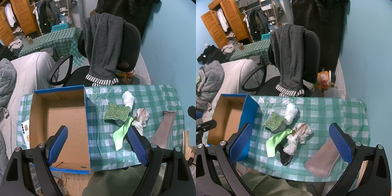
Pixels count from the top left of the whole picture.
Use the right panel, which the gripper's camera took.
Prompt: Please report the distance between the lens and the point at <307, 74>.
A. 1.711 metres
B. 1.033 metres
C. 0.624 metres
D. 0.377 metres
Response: C

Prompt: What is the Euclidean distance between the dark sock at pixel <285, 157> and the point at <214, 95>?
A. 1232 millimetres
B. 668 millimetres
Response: A

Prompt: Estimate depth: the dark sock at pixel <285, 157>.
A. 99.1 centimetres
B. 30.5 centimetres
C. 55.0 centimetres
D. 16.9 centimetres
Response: B

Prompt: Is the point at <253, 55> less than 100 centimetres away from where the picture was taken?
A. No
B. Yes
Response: A

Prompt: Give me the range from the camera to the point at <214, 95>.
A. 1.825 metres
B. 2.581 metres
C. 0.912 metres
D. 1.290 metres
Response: C

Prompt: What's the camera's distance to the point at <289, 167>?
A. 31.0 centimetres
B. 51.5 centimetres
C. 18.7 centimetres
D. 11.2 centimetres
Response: A

